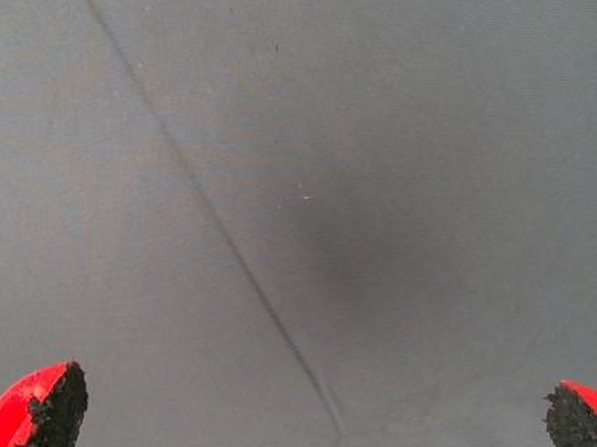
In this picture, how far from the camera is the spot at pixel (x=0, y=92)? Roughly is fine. 0.26m
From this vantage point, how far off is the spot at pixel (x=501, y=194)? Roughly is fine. 0.28m
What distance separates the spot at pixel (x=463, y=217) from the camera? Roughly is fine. 0.29m
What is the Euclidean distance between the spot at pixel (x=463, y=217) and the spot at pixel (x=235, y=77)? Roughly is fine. 0.12m
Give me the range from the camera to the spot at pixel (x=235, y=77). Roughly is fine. 0.27m
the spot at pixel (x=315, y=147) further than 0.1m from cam yes
